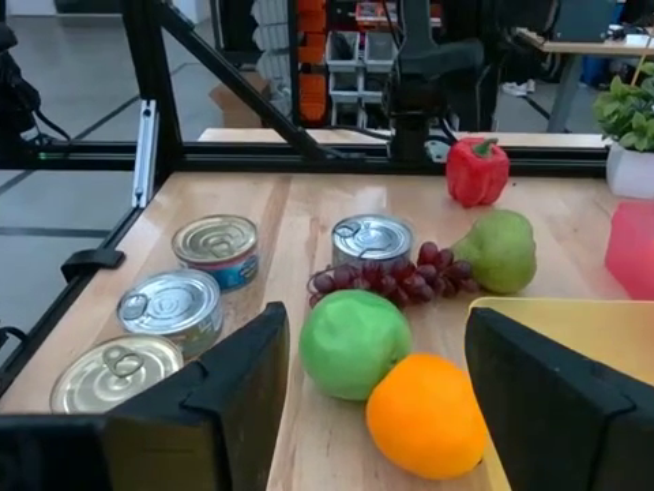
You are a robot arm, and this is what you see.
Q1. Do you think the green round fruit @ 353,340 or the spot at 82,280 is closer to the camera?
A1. The green round fruit @ 353,340 is closer.

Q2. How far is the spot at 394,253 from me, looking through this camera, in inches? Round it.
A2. Approximately 17 inches.

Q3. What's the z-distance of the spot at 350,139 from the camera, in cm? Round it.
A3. Around 74 centimeters.

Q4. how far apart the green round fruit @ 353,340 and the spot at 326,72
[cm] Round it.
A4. About 231 centimeters, straight-line.

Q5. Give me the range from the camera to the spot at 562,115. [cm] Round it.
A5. Close to 242 centimeters.

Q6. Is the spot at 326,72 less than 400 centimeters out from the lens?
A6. Yes.

